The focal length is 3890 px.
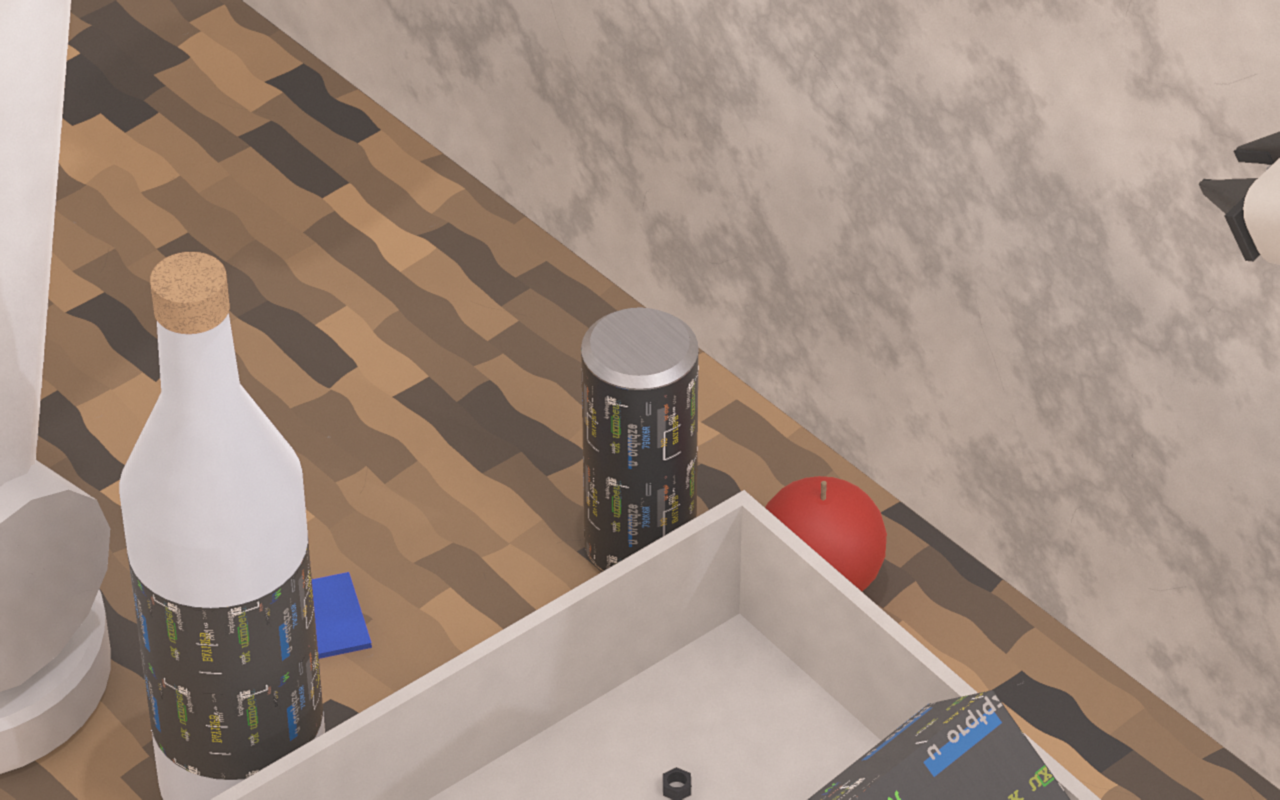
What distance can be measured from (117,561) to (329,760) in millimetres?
223

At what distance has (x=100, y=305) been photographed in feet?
6.467

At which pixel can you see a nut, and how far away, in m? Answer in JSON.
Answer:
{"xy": [677, 777], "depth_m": 1.738}

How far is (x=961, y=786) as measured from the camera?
1563 mm

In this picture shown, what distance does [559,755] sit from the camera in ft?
5.747

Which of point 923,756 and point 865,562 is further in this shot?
point 865,562

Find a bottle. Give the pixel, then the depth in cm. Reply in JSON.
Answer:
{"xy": [217, 555], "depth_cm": 159.6}

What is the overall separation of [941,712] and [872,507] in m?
0.217

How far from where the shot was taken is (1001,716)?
1.572m

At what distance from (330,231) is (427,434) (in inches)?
6.29

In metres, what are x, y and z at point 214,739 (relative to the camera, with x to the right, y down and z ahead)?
(-0.183, 0.146, 1.675)

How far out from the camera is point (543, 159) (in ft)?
7.849

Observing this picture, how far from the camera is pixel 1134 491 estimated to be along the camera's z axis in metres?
2.077

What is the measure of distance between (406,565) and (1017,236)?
0.407 meters

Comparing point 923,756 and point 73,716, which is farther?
point 73,716

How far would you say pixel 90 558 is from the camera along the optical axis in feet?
5.666

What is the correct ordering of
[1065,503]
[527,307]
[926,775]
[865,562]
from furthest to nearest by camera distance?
[1065,503]
[527,307]
[865,562]
[926,775]

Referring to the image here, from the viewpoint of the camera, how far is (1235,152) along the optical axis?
1.739 m

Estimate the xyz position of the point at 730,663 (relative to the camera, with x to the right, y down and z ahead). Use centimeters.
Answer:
(4.2, 12.1, 179.1)
